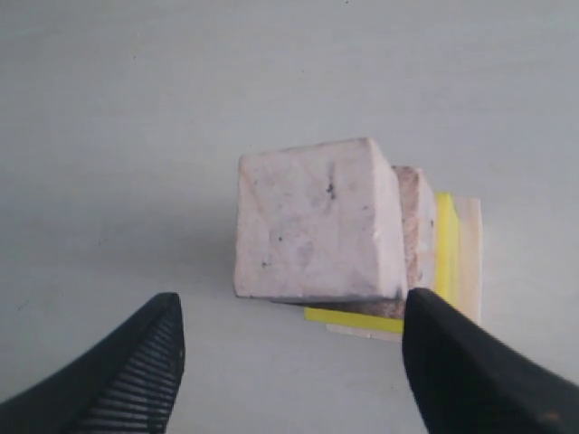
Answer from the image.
From where the picture was taken, the medium cube at x=418, y=225 is about 14.4cm away.
The nearer to the camera, of the point at x=91, y=383 and the tiny cube at x=312, y=221, is the point at x=91, y=383.
Measured from the camera, the yellow cube at x=445, y=245 is 18.7cm away.
Of the pair the point at x=412, y=358 and the point at x=45, y=290, the one farther out is the point at x=45, y=290.
The medium cube at x=418, y=225 and the point at x=215, y=320 sit about 27.6cm from each other.
Comparing how far the point at x=151, y=242 and the point at x=360, y=183 are from the camera, the farther is the point at x=151, y=242.
Seen from the camera, the point at x=37, y=324 lies at a depth of 46.7cm.
Along the camera's viewing axis, the point at x=215, y=320 is 38.1cm out.
